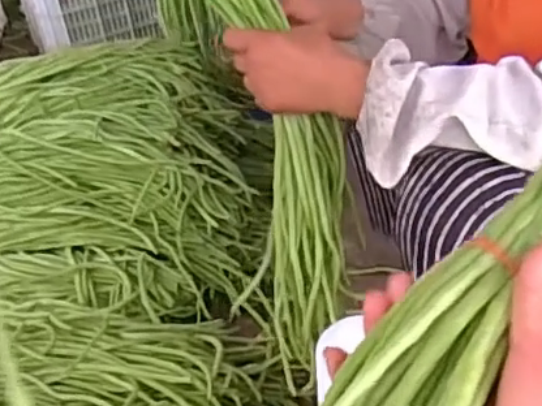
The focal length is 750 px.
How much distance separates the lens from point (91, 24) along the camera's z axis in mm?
2052

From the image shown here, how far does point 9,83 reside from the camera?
1557 millimetres

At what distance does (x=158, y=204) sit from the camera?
49.26 inches

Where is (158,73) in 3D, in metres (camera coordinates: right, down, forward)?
(-0.230, -0.264, 1.519)

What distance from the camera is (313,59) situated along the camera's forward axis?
2.284 ft

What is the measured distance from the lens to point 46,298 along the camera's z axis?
1142mm

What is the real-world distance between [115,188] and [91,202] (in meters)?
0.046

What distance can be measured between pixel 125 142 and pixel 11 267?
283 millimetres

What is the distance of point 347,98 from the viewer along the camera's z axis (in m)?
0.687

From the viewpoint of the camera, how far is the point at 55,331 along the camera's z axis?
38.63 inches

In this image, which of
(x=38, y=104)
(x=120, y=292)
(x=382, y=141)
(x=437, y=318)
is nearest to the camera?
(x=437, y=318)

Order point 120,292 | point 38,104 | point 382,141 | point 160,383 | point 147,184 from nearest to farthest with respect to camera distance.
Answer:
point 382,141 → point 160,383 → point 120,292 → point 147,184 → point 38,104

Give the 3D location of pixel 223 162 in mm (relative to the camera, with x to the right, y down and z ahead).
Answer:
(-84, -73, 1326)

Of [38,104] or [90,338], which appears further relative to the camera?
[38,104]

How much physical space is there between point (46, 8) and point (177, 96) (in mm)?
710

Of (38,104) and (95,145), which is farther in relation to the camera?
(38,104)

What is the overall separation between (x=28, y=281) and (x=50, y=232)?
0.098 metres

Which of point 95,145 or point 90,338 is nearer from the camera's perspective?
point 90,338

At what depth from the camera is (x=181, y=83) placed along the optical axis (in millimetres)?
1533

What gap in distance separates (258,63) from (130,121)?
0.643 m

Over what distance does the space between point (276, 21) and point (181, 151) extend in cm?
56.8

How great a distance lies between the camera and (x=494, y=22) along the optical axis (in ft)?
2.784

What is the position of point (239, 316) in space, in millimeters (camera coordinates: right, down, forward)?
(-51, 181, 1193)
